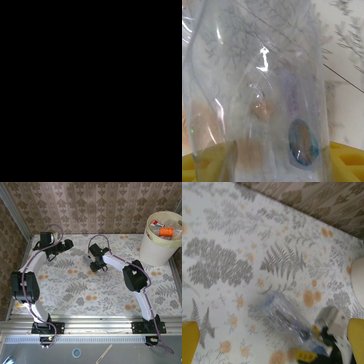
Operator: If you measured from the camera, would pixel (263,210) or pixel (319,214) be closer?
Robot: Looks like pixel (263,210).
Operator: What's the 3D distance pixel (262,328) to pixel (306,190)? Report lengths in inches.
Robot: Around 14.2 in, point to point.
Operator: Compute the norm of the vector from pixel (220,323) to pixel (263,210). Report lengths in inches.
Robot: Estimated: 11.0 in.
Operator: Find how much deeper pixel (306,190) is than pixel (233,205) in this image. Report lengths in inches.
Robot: 2.9 in farther.
